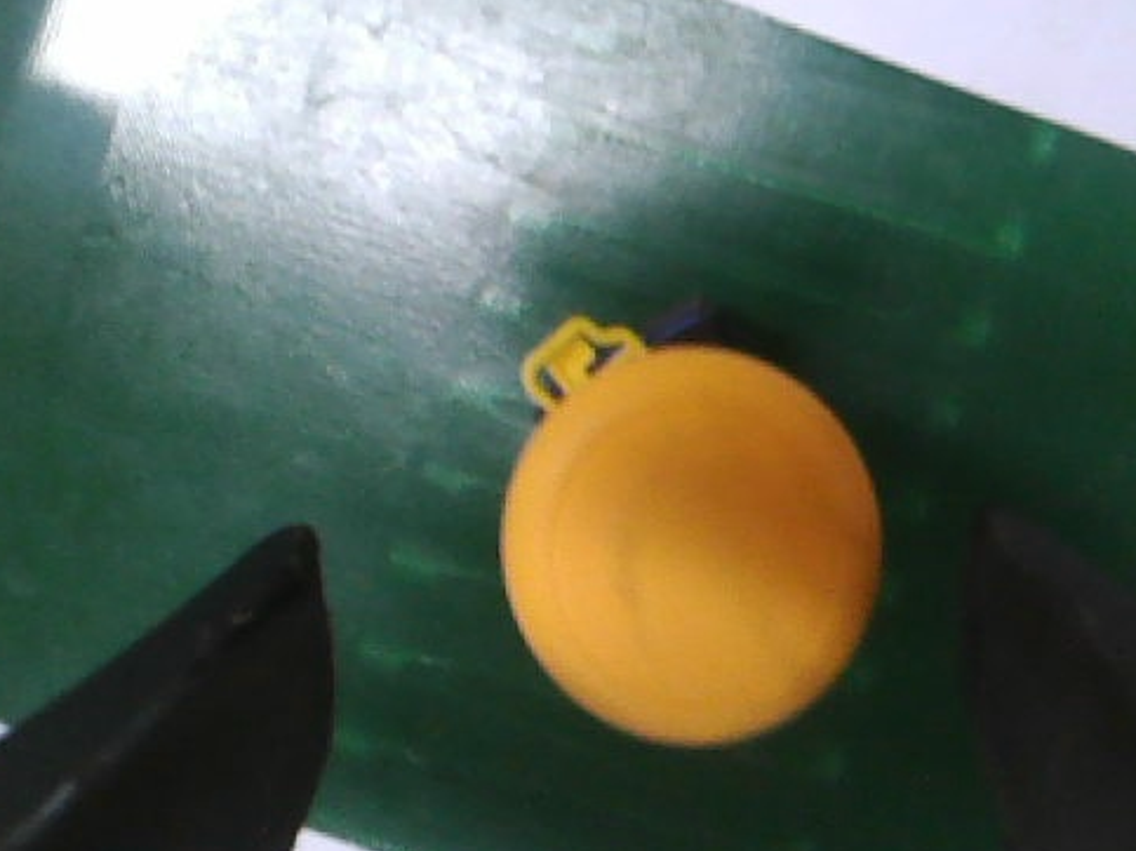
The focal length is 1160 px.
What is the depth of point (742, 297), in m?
0.188
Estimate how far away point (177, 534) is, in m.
0.188
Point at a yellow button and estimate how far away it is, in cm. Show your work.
Pixel: (690, 532)
Opposite edges: (557, 410), (830, 682)
Size in pixels = √((830 − 557)² + (682 − 410)²) = 385 px
True size ≈ 4.1 cm
Depth = focal length × true size ÷ size in pixels = 1160 × 4.1 ÷ 385 = 12.4 cm
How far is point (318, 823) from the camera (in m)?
0.190
